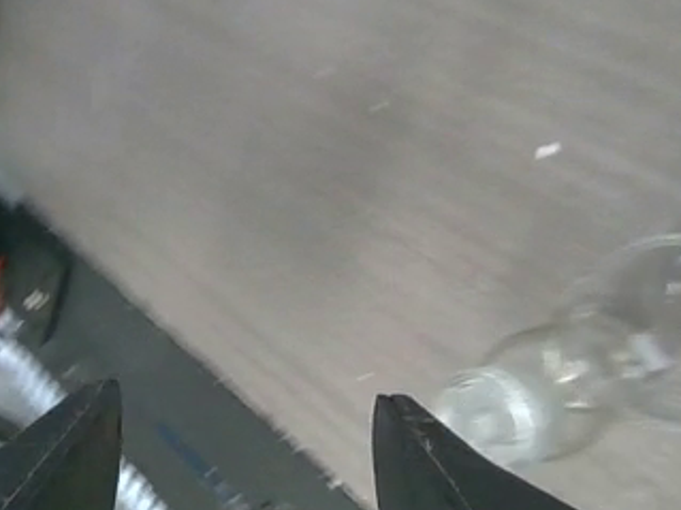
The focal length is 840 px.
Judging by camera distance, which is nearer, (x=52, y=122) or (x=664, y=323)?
(x=664, y=323)

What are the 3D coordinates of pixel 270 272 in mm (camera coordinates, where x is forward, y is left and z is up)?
(426, 36, -9)

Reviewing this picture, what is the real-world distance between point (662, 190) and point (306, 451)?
216 mm

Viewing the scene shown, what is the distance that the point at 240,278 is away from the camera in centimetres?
43.9

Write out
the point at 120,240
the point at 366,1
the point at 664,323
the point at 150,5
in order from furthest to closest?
the point at 120,240 > the point at 150,5 > the point at 366,1 > the point at 664,323

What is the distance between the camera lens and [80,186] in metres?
0.513

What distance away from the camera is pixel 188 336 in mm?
469

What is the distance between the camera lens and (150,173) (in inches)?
18.56

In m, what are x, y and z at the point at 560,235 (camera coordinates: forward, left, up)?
(0.334, -0.084, 0.007)

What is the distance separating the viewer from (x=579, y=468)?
13.37 inches

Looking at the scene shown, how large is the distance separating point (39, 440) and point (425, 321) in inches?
10.97

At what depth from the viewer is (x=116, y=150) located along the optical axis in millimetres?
487

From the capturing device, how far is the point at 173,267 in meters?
0.470

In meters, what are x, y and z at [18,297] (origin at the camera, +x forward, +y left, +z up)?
(0.561, 0.224, -0.029)

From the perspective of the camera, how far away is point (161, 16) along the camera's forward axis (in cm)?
45.1

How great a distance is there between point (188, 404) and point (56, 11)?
0.254m

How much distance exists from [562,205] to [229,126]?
18.0cm

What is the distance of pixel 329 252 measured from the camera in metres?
0.402

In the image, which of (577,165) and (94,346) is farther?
(94,346)

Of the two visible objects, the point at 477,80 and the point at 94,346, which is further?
the point at 94,346

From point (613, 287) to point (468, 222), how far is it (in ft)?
0.211

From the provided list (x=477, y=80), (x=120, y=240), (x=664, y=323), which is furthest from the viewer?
(x=120, y=240)

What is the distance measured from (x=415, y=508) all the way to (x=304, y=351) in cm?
31.4
